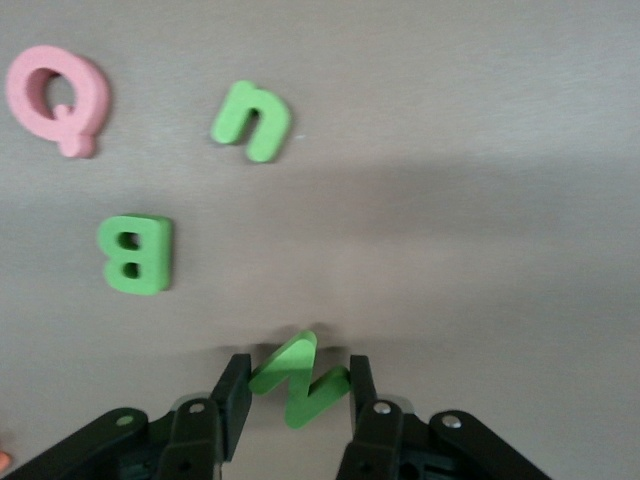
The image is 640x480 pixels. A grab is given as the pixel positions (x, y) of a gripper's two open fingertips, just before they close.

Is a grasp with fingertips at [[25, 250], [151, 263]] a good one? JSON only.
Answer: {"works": false, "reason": "finger_hits_object"}

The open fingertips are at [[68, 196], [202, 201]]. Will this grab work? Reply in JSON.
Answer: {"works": false, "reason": "slips"}

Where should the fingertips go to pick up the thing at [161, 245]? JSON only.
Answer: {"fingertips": [[80, 246], [198, 254]]}

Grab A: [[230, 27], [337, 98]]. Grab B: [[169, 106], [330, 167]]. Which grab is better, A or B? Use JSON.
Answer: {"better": "B", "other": "misses"}

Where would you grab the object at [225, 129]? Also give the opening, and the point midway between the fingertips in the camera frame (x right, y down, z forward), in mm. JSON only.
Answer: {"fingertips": [[200, 93], [309, 152]], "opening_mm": 46, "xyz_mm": [-26, -46, 147]}

